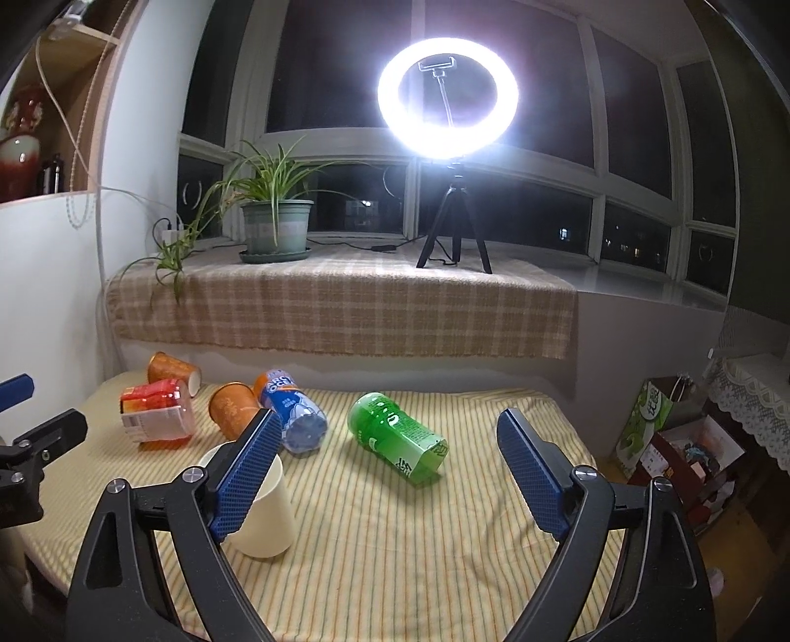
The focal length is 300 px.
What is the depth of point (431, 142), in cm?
46.0
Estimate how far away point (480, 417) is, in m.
0.41
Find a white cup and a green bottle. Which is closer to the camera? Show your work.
White cup: pixel (267, 531), depth ~ 19.0 cm
Green bottle: pixel (382, 428), depth ~ 32.5 cm
Depths: 19.0 < 32.5
Answer: white cup
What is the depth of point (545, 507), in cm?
6.7
